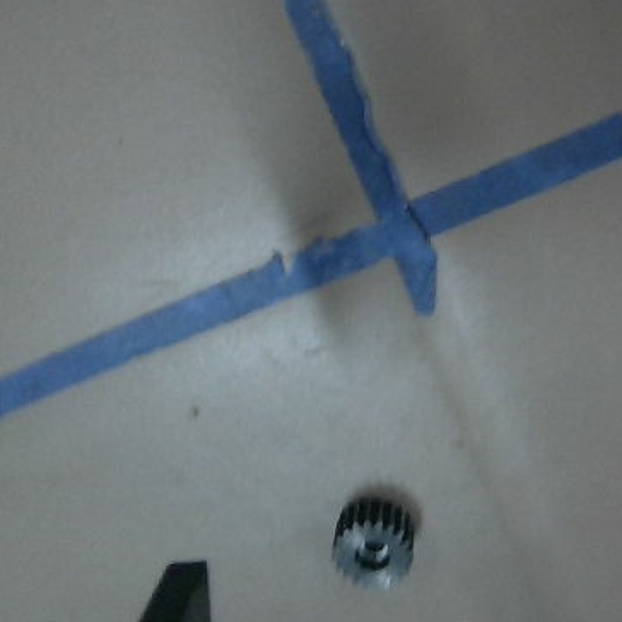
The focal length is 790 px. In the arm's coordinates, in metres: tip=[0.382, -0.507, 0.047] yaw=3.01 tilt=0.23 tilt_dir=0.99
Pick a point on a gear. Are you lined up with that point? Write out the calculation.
Gear: at (375, 533)
Going straight down, the gripper lands at: (425, 466)
Error right in the image ≈ -0.014 m
Error up in the image ≈ -0.017 m
Image right, in the arm's axes = (cos(yaw), sin(yaw)) = (cos(3.01), sin(3.01)) = (-0.991, 0.131)
Image up, in the arm's axes = (-sin(yaw), cos(yaw)) = (-0.131, -0.991)
Move = error right × image right + error up × image up = -0.014 × (-0.991, 0.131) + (-0.017) × (-0.131, -0.991) = (0.016, 0.015) m
New position = tip + move = (0.382, -0.507) + (0.016, 0.015) = (0.398, -0.492) m
Length of the move = √(0.016² + 0.015²) = 0.022 m
Lined up (within 0.02 m)? 0.022 ≥ 0.02, so no
